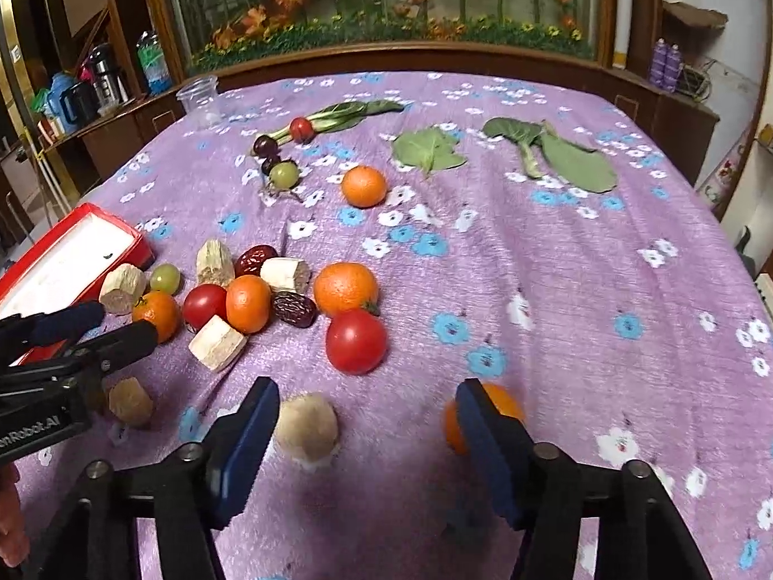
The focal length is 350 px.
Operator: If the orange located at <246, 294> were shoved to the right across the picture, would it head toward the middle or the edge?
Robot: The middle.
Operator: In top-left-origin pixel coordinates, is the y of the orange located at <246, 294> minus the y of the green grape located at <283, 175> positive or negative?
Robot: Positive.
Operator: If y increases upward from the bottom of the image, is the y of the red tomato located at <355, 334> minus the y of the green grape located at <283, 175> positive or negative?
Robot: Negative.
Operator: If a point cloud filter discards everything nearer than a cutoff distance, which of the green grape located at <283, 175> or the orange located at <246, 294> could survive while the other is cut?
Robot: The green grape.
